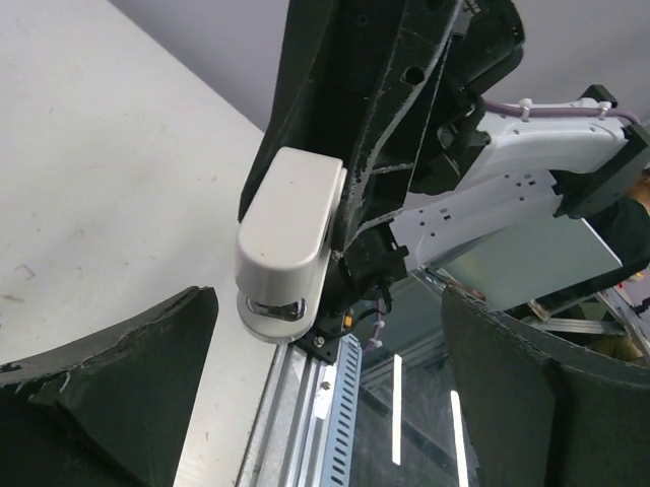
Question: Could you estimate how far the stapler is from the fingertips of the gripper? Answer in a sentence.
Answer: The separation between the fingertips and the stapler measures 5.1 cm.

